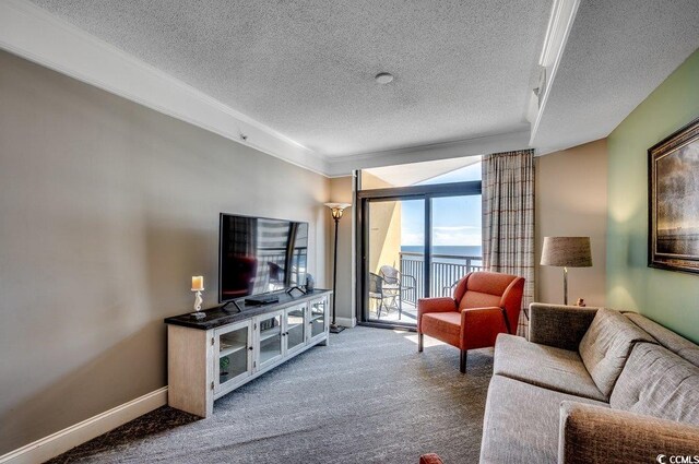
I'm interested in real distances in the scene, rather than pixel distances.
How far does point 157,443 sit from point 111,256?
1248 millimetres

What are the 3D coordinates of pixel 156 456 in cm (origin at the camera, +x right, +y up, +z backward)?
(-113, -132, -181)

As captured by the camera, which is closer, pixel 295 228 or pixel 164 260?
pixel 164 260

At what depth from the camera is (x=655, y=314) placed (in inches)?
81.4

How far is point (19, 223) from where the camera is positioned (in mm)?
1689

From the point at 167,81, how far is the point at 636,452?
130 inches

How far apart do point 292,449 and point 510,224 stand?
3201 mm

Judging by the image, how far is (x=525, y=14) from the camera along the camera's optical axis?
5.69ft

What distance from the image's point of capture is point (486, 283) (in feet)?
11.5

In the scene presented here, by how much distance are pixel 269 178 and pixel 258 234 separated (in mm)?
931

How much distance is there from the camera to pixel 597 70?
1.82 meters

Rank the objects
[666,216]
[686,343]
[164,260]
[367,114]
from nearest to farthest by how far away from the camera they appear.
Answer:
1. [686,343]
2. [666,216]
3. [164,260]
4. [367,114]

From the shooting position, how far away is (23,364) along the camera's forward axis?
5.57ft

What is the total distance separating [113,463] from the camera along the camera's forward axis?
1750mm

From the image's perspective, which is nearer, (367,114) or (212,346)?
(212,346)

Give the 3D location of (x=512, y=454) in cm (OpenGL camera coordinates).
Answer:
(63, -86, -119)

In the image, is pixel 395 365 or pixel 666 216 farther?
pixel 395 365

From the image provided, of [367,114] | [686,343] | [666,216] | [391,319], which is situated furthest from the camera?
[391,319]

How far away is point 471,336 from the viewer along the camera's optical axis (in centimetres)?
298

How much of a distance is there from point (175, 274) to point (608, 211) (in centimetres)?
409

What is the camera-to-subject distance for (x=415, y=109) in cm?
302

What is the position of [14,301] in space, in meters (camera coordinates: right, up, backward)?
(-1.82, -0.38, -1.67)

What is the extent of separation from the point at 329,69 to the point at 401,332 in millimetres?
3416
